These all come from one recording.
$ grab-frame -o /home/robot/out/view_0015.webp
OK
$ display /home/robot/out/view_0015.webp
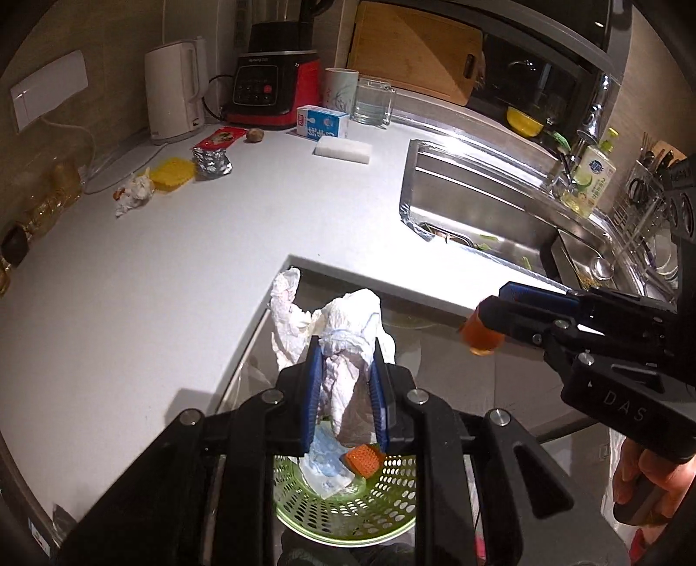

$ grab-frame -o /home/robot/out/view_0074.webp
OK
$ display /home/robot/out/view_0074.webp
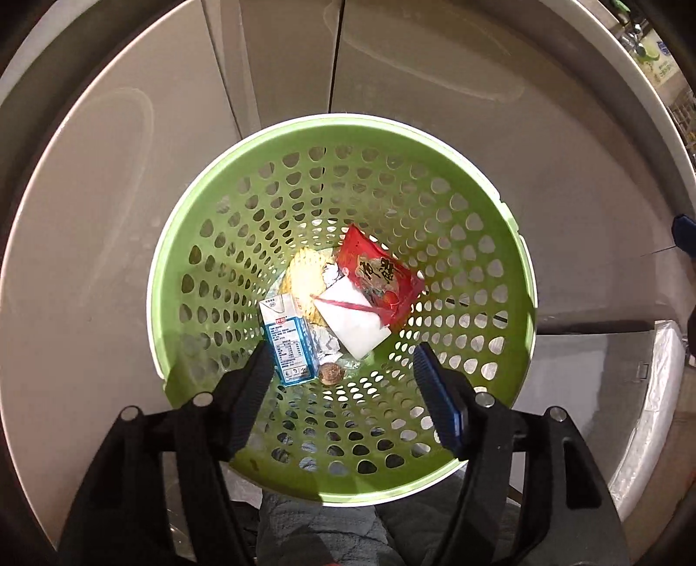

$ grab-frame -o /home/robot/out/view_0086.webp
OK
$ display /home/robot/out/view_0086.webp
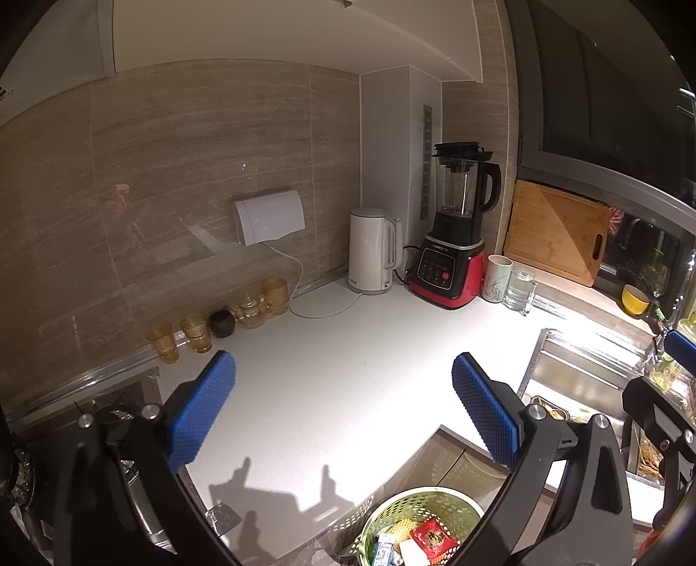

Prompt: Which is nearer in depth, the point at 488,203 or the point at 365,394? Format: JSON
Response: {"result": "point at 365,394"}

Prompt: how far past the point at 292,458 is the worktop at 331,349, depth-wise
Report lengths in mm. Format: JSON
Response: {"result_mm": 254}

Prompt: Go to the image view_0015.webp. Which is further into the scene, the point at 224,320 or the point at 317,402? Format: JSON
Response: {"result": "point at 224,320"}

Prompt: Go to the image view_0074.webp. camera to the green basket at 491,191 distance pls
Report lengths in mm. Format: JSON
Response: {"result_mm": 167}

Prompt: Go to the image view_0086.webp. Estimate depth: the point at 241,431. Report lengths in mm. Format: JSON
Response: {"result_mm": 416}

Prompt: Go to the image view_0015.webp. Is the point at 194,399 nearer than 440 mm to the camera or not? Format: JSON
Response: {"result": true}

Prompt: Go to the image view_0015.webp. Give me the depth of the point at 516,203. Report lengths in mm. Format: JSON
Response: {"result_mm": 600}

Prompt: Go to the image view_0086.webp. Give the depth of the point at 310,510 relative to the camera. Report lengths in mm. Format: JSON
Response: {"result_mm": 290}

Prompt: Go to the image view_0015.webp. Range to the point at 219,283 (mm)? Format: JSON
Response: {"result_mm": 249}

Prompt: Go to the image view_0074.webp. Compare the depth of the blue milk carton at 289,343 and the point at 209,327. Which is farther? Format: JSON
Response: {"result": "blue milk carton at 289,343"}

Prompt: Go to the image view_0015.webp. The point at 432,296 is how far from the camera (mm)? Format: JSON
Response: {"result_mm": 273}

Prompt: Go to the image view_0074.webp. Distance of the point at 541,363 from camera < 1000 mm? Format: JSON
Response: {"result": true}

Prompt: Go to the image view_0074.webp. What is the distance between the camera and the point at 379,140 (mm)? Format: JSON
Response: {"result_mm": 167}

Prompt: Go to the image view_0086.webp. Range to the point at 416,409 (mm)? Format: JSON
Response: {"result_mm": 461}

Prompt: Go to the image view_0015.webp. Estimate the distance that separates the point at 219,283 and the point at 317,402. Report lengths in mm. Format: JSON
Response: {"result_mm": 202}

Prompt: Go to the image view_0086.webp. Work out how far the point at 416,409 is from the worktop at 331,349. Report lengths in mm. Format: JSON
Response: {"result_mm": 251}

